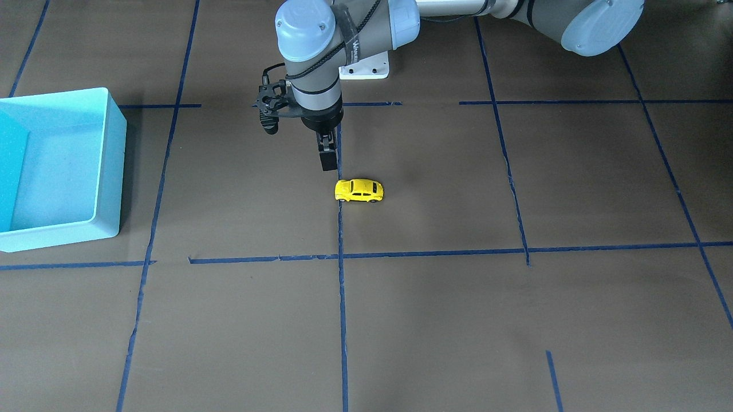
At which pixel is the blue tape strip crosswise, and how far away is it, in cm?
(663, 248), 87.5 cm
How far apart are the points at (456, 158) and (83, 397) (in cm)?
88.6
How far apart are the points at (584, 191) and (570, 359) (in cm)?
38.4
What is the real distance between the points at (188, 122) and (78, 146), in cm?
24.5
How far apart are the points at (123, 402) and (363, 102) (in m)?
0.806
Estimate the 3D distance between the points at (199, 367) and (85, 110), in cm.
64.2
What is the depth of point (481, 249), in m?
0.851
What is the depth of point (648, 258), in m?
0.862
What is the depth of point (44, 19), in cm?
106.6
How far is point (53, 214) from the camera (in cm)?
84.0
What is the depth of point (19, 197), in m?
0.848
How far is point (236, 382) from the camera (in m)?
0.729
